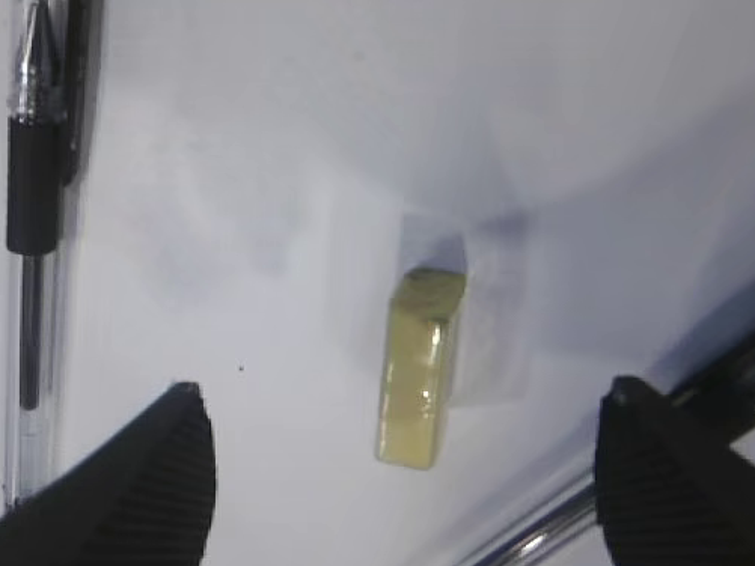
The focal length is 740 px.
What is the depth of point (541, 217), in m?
0.141
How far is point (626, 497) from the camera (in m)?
0.106
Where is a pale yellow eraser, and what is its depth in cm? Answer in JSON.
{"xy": [422, 319], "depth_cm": 13.1}
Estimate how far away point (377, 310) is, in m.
0.156
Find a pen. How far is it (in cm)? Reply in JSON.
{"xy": [50, 21], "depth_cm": 14.7}
